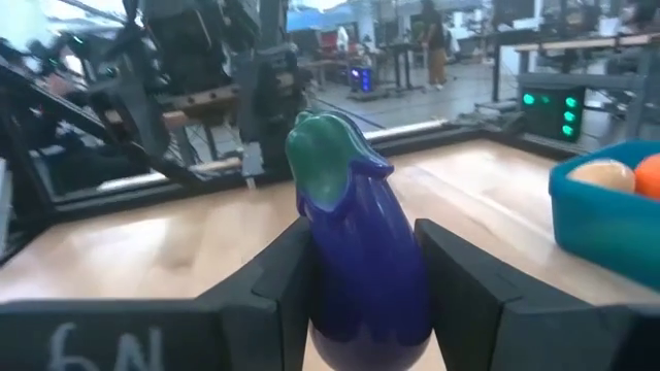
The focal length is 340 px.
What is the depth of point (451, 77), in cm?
422.4
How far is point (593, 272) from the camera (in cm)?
25.4
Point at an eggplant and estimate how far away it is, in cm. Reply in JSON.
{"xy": [360, 247], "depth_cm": 8.2}
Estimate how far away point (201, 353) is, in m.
0.036
